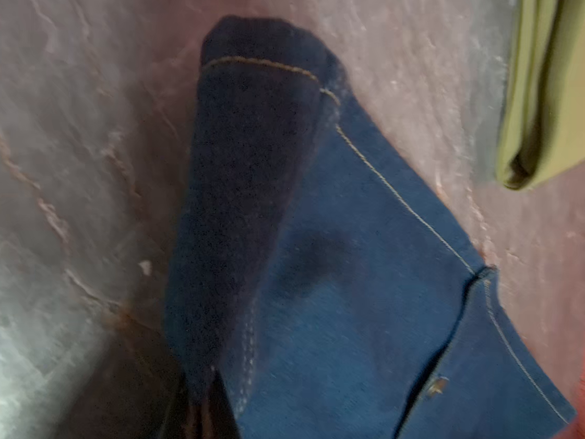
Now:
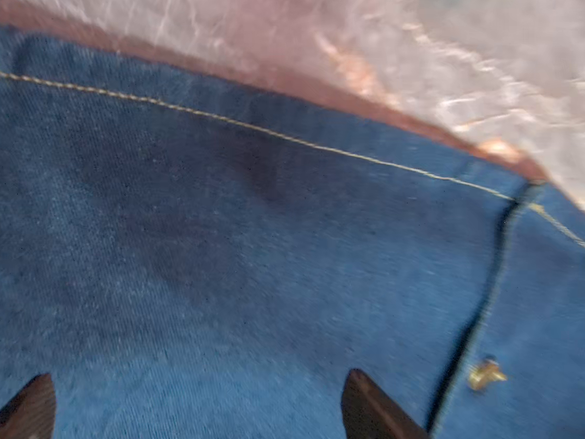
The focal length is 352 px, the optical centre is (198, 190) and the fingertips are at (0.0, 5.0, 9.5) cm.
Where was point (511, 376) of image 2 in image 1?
[443, 391]
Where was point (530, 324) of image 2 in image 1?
[460, 358]
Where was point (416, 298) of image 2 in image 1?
[421, 327]
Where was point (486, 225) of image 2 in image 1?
[461, 286]
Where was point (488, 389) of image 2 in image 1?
[431, 398]
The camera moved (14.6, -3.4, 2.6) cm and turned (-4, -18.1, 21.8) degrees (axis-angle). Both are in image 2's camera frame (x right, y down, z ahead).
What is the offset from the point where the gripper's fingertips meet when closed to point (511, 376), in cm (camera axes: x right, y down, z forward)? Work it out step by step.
In image 1: (443, 391)
Lens distortion: small
With the camera's turn undone = (443, 391) rotated by (4, 18.1, -21.8) degrees = (734, 265)
Shift in x = 734 - 511 = 223 px
Pixels from centre = 734 - 198 = 536 px
Depth = (focal length · move right - pixels from centre · move ahead) / shift = (352 · 14.6 - 536 · 2.6) / 223 = (5139.2 - 1393.6) / 223 = 3745.6 / 223 = 16.8 cm
Right of the camera ≈ 15.0 cm
Down from the camera ≈ 8.3 cm
From the fingertips = (right, down, depth) - fingertips = (15.0, 8.3, 16.8) - (0.0, 5.0, 9.5) = (15.0, 3.3, 7.3) cm
Is that point where the fingertips would close? no
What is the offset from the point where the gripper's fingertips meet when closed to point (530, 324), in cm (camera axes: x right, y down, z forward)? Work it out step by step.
In image 1: (460, 358)
Lens distortion: small
With the camera's turn undone = (460, 358) rotated by (4, 18.1, -21.8) degrees = (750, 216)
Shift in x = 750 - 530 = 220 px
Pixels from centre = 750 - 198 = 552 px
Depth = (focal length · move right - pixels from centre · move ahead) / shift = (352 · 14.6 - 552 · 2.6) / 220 = (5139.2 - 1435.2) / 220 = 3704 / 220 = 16.8 cm
Right of the camera ≈ 15.9 cm
Down from the camera ≈ 6.0 cm
From the fingertips = (right, down, depth) - fingertips = (15.9, 6.0, 16.8) - (0.0, 5.0, 9.5) = (15.9, 1.0, 7.3) cm
Is that point where the fingertips would close? no
